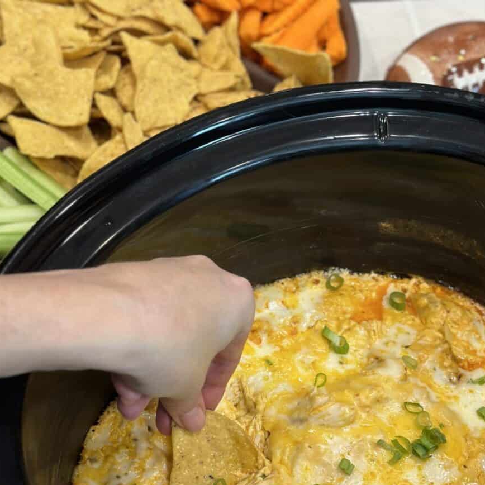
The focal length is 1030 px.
Order the celery stick at pixel <35, 172> and the tortilla chip held in hand at pixel <210, 459> by distance to the camera: which is closest?
A) the celery stick B) the tortilla chip held in hand
Answer: B) the tortilla chip held in hand
What is the direct line distance between the celery stick at pixel <35, 172> and the tortilla chip held in hand at pixel <210, 459>?
A) 46.9 centimetres B) 20.7 centimetres C) 31.2 centimetres D) 13.8 centimetres
Answer: C) 31.2 centimetres
